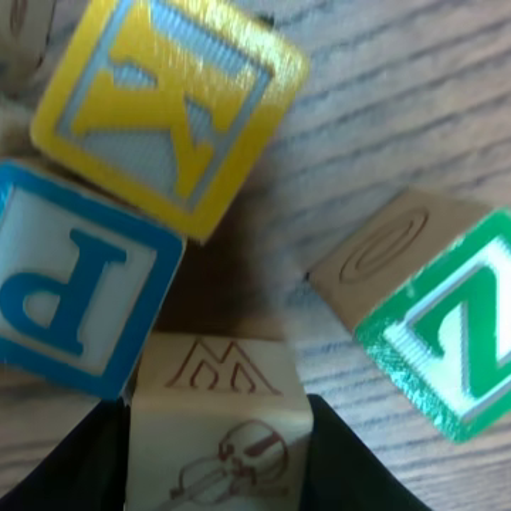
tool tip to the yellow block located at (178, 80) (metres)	0.066
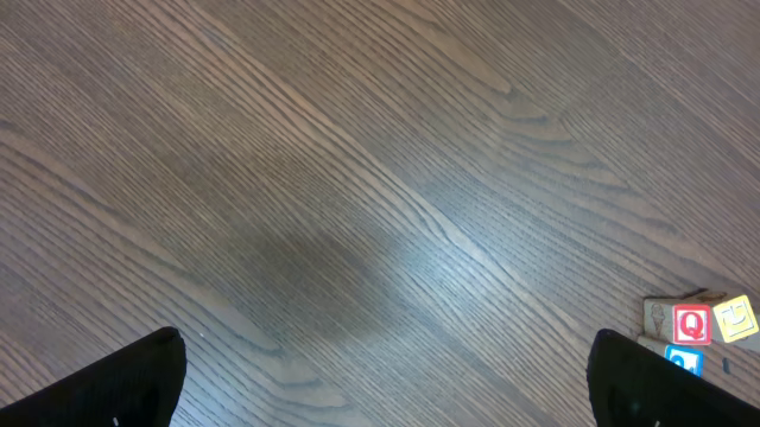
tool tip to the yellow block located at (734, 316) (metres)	0.344
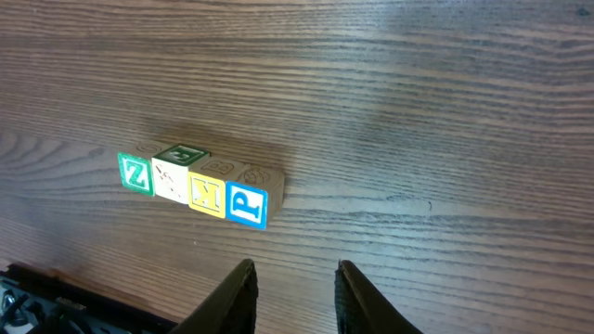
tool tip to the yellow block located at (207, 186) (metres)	0.123
